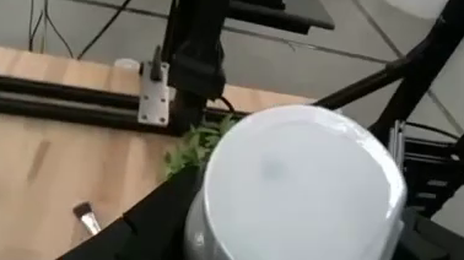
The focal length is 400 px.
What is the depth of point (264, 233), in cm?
6.5
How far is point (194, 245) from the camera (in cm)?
7.3
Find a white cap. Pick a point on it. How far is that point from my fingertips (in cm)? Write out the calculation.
Where the fingertips would meet: at (260, 181), depth ~ 11.0 cm
White cap: at (293, 200), depth ~ 6.7 cm
Ahead = object depth - fingertip depth = 6.7 - 11.0 = -4.3 cm
Right of the fingertips ~ 0.2 cm
Down from the fingertips ~ -0.4 cm
Straight-line distance = sqrt(ahead**2 + right**2 + down**2) = sqrt((-4.3)**2 + 0.2**2 + (-0.4)**2) = 4.3 cm
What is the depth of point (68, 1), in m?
2.742
